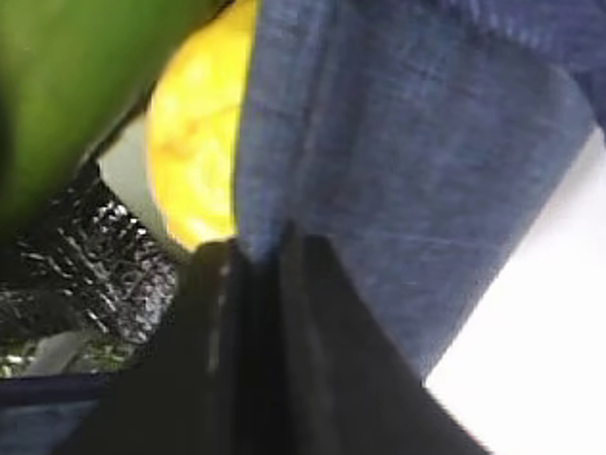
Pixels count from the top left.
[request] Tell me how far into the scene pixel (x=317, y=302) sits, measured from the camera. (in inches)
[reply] About 3.9 in
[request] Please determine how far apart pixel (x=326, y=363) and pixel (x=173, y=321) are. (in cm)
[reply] About 1.7 cm
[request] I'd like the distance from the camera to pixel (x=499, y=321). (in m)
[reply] About 0.271 m
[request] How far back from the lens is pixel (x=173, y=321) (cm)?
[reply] About 9.6 cm
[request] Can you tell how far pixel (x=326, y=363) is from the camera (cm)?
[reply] About 9.0 cm
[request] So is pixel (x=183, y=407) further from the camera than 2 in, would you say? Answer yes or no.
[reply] Yes
